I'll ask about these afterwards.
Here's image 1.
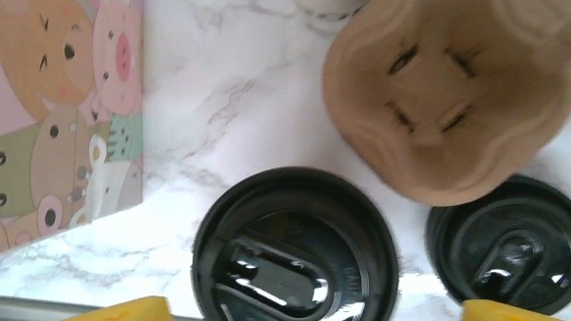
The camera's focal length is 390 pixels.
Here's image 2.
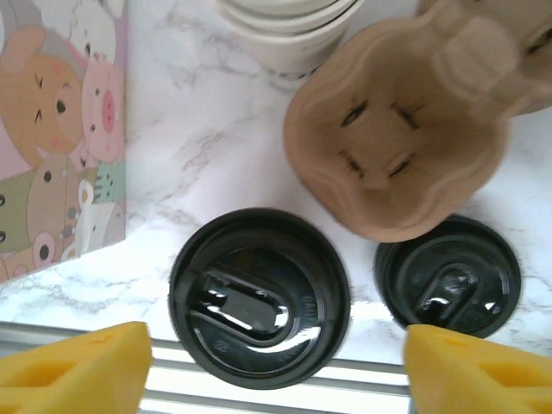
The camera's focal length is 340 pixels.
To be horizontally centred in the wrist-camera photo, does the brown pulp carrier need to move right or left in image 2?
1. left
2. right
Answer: 1. left
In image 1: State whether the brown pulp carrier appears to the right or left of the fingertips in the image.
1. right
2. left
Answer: 1. right
